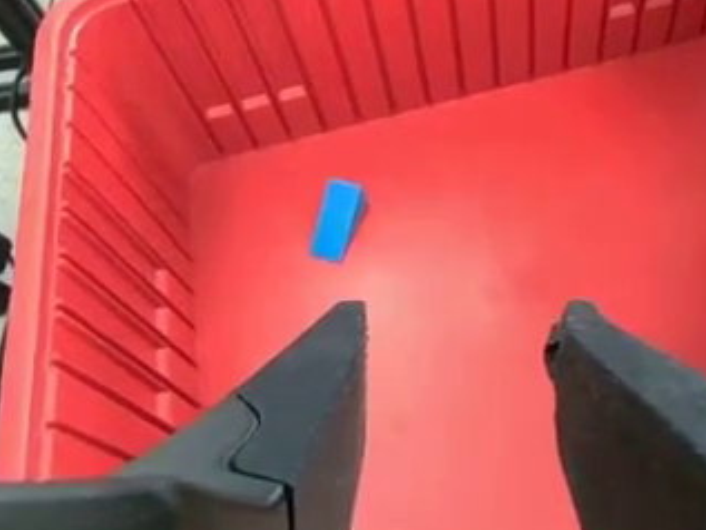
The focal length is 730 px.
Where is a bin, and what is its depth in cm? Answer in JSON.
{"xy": [468, 47], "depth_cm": 58.7}
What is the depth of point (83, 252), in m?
0.411
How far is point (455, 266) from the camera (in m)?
0.553
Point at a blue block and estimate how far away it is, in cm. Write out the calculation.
Pixel: (341, 212)
Edges: (329, 259), (348, 183)
Size in pixels = √((348 − 329)² + (259 − 183)²) = 78 px
Actual size ≈ 6.1 cm
Depth = focal length × actual size / size in pixels = 730 × 6.1 / 78 = 57.1 cm
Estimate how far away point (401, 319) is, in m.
0.538
